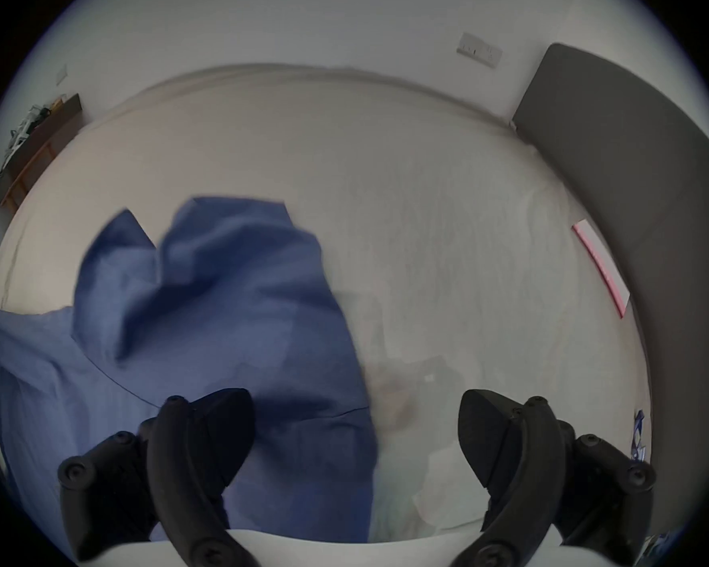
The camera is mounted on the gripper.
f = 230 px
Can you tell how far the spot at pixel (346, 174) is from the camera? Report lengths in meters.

About 0.219 m.

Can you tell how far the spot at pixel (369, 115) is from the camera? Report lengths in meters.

About 0.324 m.

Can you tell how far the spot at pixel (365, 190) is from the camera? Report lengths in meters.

About 0.209 m.

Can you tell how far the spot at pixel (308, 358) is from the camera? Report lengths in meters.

About 0.163 m.

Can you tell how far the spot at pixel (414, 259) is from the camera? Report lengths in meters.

About 0.175 m.

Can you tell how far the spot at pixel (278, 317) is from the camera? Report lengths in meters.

About 0.175 m.

